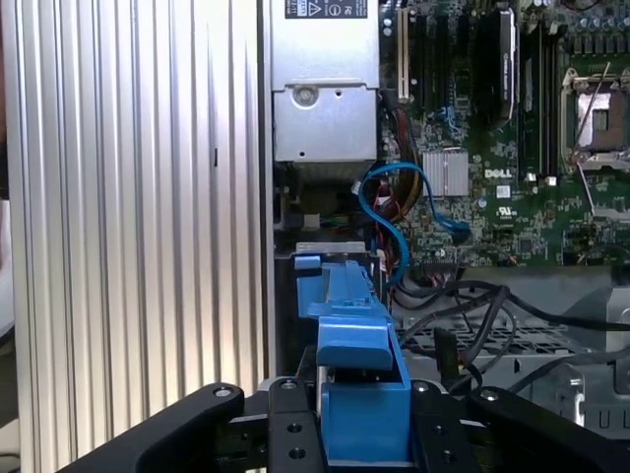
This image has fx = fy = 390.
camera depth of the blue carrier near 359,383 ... 10.6 cm
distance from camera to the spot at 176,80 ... 39.8 cm
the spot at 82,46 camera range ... 39.7 cm
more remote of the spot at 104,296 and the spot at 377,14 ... the spot at 104,296
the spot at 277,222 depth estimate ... 26.0 cm
